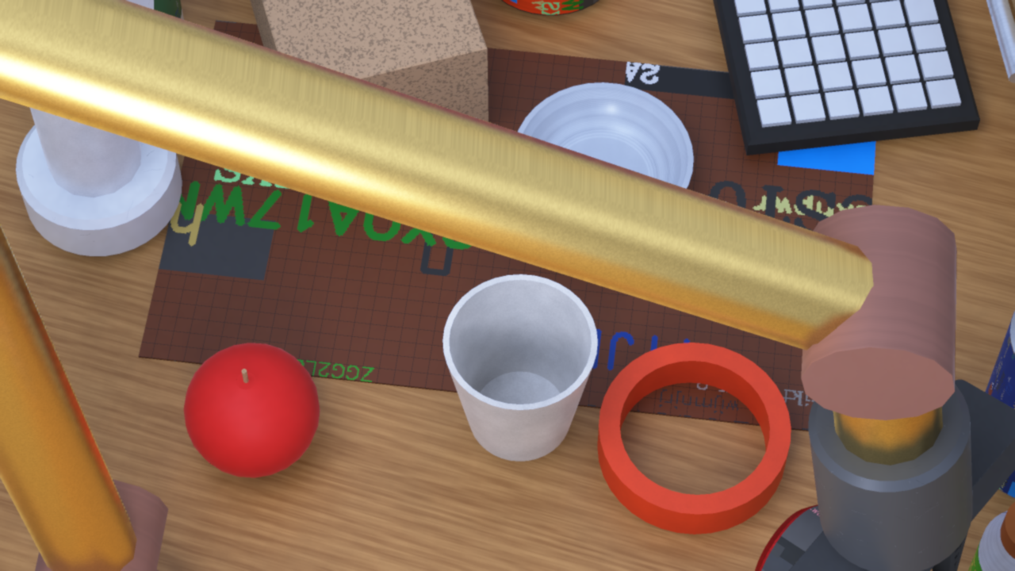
the cup located at <519, 362> z-depth: 1.257 m.
the point at <400, 211> depth from viewpoint: 0.783 m.
distance the point at <400, 211> to the cup located at <519, 362>: 0.480 m.
less depth (the point at <272, 186> vs the point at <933, 342>): The point at <933, 342>.
the point at <272, 186> distance from the point at <827, 521>: 0.471 m.
the point at <531, 230> distance to camera: 0.795 m.
the point at <538, 469> vs the point at <827, 521> nearer camera: The point at <827, 521>.
camera depth of the point at <530, 353>: 1.249 m.
